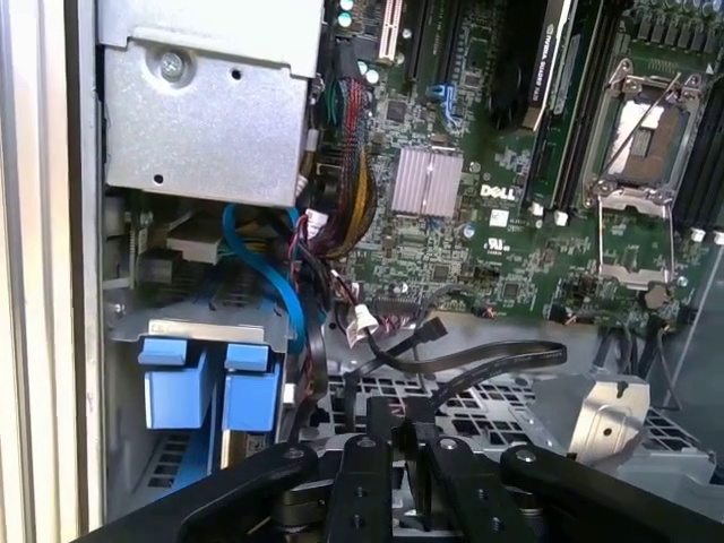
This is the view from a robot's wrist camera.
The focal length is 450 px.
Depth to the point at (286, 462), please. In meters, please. It's about 0.106 meters away.
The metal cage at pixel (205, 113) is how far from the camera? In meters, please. Around 0.144 meters.
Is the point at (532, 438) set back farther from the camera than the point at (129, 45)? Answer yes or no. Yes
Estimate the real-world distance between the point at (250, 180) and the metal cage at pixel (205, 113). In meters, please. ~0.025 meters
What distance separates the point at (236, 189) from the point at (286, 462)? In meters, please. ~0.090 meters
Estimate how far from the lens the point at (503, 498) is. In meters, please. I'd say 0.087 meters.
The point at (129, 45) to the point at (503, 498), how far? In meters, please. It's about 0.158 meters.
